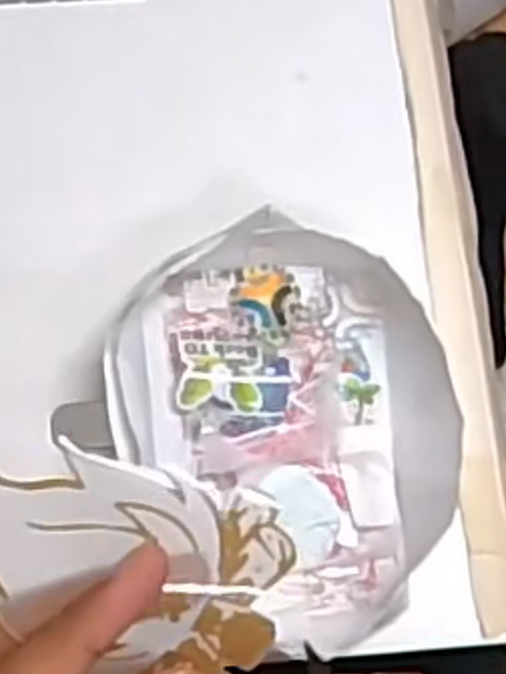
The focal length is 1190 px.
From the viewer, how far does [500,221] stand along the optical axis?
80.8 cm

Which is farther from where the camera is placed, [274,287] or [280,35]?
[280,35]

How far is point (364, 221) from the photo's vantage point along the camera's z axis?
627 millimetres

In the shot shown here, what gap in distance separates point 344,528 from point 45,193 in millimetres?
231

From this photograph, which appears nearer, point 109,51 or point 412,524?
point 412,524

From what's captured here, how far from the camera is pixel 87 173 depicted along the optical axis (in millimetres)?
622

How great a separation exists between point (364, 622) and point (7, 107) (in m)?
0.326

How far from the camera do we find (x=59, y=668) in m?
0.253

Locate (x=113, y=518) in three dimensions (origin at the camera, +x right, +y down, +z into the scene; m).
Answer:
(-0.032, 0.042, 0.271)

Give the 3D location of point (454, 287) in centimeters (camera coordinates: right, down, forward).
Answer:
(10.2, -2.4, 62.4)

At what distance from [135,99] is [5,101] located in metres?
0.069

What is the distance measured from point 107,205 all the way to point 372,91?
156mm

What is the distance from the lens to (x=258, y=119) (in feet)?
2.103

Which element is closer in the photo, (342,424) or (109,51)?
(342,424)

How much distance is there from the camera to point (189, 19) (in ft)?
2.142

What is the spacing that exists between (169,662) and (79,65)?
43.3cm

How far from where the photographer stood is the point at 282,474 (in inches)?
22.37

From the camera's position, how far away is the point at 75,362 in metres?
0.588

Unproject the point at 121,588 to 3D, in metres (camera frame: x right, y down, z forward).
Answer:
(-0.029, 0.056, 0.258)

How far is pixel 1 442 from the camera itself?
570 millimetres

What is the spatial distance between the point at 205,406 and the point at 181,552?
29.5 cm
